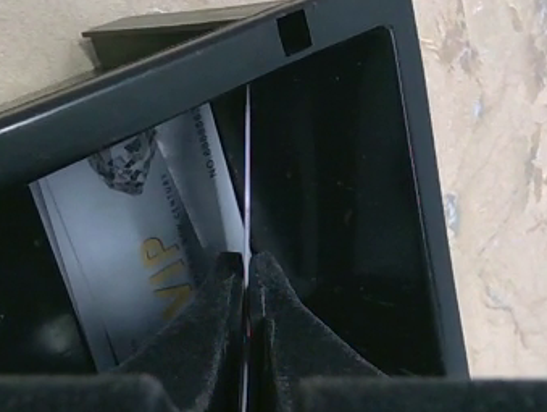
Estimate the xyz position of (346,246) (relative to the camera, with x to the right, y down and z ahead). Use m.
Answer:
(0.019, 0.011, 0.170)

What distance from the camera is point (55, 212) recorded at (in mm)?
159

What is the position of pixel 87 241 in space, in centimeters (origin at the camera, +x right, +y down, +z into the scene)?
(-4.9, 0.9, 16.5)

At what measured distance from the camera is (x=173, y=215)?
0.179m

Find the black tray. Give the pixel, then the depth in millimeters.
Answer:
(15, 147), 82 millimeters

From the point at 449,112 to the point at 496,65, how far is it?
4.0cm

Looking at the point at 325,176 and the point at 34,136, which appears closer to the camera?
the point at 34,136

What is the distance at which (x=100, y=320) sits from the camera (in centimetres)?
17.1

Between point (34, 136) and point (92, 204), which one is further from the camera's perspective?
point (92, 204)

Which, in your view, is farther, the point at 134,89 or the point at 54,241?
the point at 54,241

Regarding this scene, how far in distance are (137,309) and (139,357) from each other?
0.094 m

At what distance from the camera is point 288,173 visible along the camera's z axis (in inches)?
6.80

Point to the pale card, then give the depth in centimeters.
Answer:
(147, 233), 17.5 centimeters

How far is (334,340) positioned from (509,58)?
9.94 inches

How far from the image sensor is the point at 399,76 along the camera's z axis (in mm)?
131

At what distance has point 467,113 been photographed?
0.288 m

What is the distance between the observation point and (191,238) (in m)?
0.183

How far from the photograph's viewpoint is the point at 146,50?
0.462 ft
